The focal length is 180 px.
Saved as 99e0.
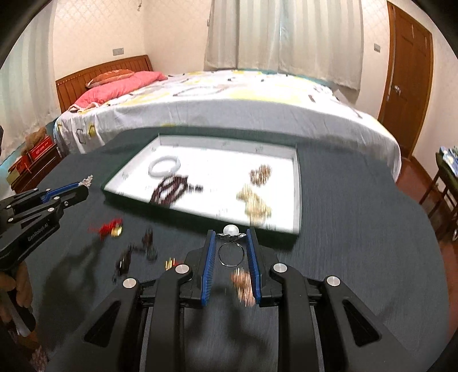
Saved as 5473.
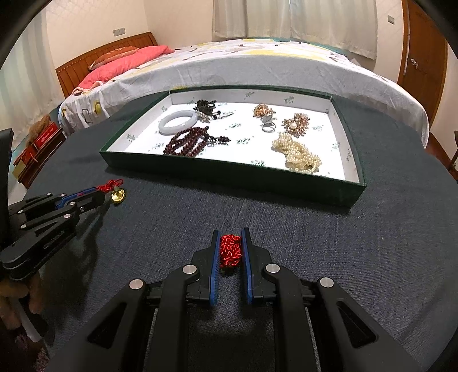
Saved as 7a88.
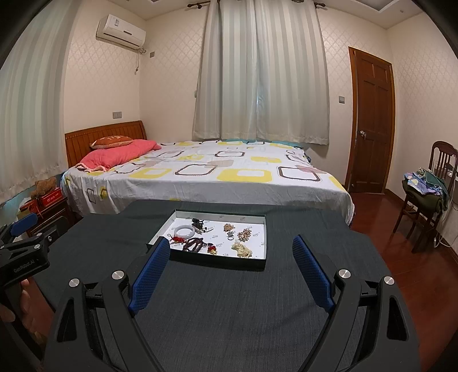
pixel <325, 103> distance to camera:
1.672 m
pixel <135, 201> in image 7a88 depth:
0.790 m
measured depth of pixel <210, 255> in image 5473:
0.088 m
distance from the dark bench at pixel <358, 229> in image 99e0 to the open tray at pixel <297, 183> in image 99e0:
0.129 m
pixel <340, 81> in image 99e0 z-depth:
1.250 m
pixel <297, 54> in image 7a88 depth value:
1.486 m
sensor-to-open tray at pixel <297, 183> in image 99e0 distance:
0.268 m
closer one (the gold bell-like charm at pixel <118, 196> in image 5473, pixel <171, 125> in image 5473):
the gold bell-like charm at pixel <118, 196> in image 5473
